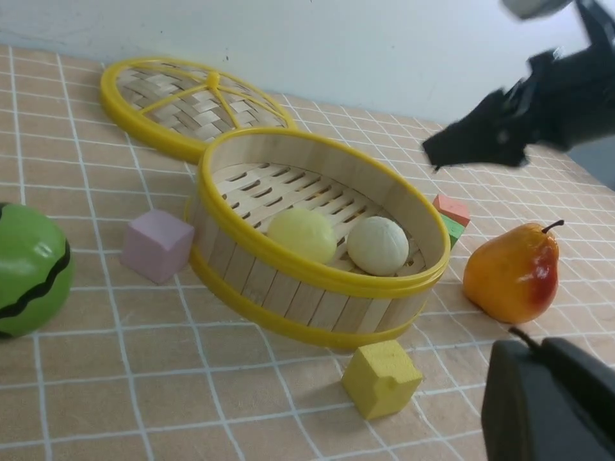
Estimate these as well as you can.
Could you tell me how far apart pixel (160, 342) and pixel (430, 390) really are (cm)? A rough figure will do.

19 cm

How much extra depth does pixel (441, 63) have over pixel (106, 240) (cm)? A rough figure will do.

47 cm

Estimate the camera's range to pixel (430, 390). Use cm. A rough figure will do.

42 cm

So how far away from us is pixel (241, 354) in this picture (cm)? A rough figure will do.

39 cm

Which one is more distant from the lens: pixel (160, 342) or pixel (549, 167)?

Pixel (549, 167)

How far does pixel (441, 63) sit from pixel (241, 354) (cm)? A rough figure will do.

67 cm

